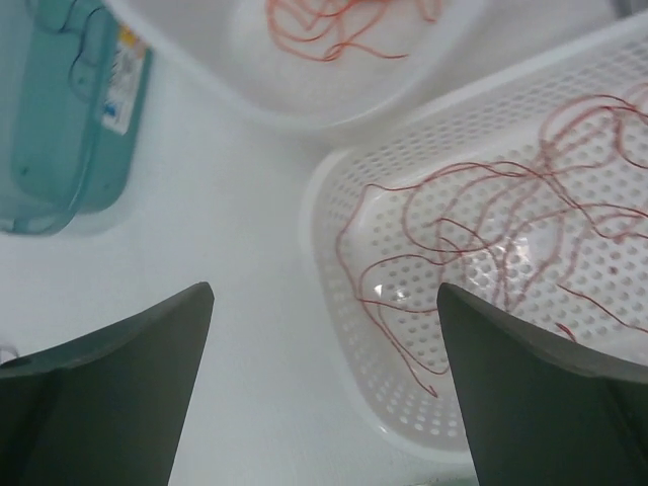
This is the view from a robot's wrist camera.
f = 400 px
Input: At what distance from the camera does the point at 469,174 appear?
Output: ~13.6 inches
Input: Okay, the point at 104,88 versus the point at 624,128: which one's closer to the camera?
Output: The point at 624,128
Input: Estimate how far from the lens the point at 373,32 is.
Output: ~14.8 inches
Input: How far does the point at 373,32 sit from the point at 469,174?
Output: ~6.5 inches
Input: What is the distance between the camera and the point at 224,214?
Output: ~16.3 inches
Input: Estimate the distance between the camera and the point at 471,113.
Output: ~11.5 inches
